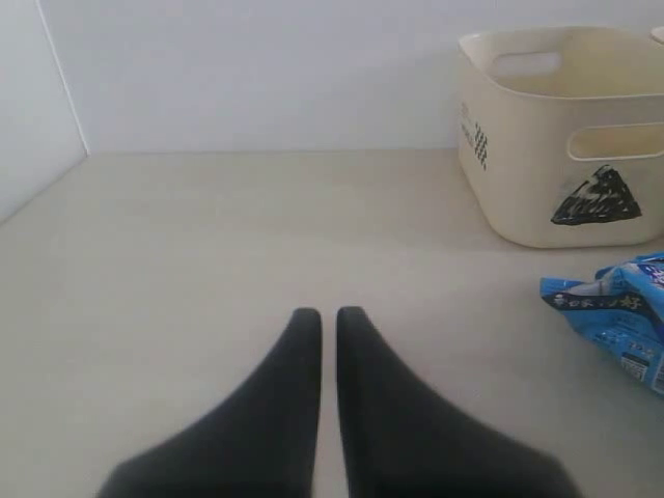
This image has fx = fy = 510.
Prompt: Can you tell how far the point at (416, 300) is from the camera in millimeters?
Response: 405 millimeters

Prompt: Find out if the point at (540, 365) is farther than 500 millimeters from the camera
Yes or no?
Response: no

Prompt: closer one? the point at (541, 70) / the point at (334, 338)
Response: the point at (334, 338)

Prompt: Give the depth of the point at (584, 317) relative to the camera. Measure in millimeters.
Response: 327 millimeters

Prompt: Which of the point at (389, 226) and the point at (19, 93) is the camera farther from?
Response: the point at (19, 93)

